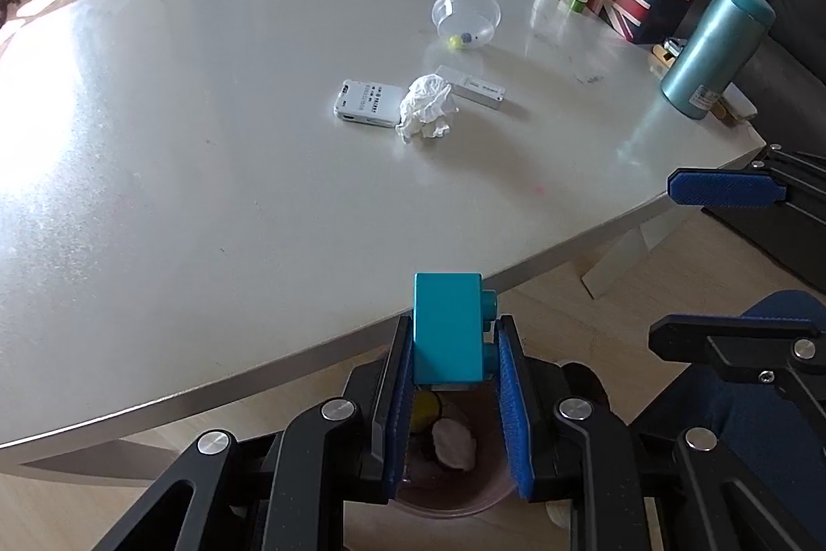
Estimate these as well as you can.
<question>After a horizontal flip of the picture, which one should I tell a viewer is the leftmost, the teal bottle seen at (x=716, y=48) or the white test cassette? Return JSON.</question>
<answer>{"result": "the teal bottle"}</answer>
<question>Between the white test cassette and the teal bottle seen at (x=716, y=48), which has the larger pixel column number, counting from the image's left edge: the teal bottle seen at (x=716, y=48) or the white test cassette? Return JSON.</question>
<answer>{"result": "the teal bottle"}</answer>
